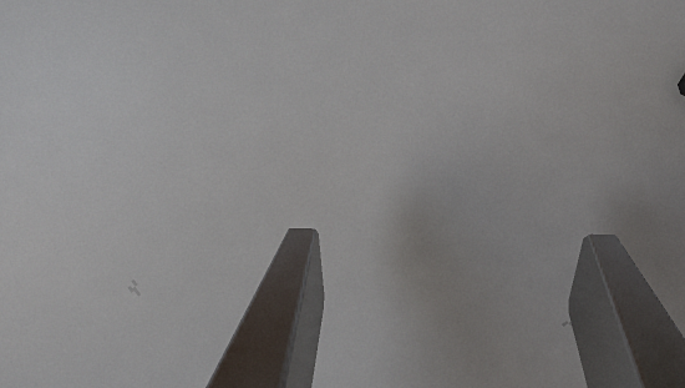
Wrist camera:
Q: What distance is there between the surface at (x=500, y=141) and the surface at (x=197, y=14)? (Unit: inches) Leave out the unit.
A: 2.6
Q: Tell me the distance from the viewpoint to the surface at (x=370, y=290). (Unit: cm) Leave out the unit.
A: 13.2
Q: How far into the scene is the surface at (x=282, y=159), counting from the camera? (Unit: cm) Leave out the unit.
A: 12.8
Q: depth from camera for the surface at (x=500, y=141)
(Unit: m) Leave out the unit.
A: 0.127
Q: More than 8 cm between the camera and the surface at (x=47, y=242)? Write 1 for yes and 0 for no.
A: 1
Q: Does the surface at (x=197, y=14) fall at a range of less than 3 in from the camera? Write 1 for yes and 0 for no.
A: 0
